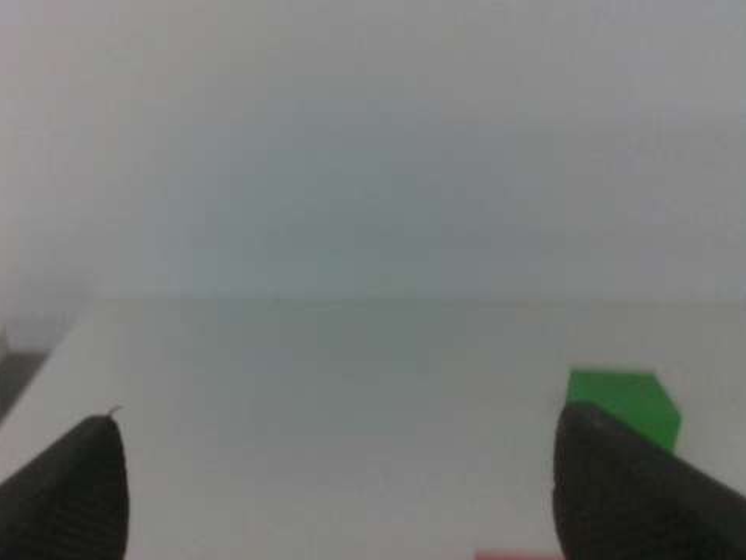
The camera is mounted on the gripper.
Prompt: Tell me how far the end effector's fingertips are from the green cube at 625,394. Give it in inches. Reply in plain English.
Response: From the end effector fingertips to the green cube at 625,394 it is 15.1 inches.

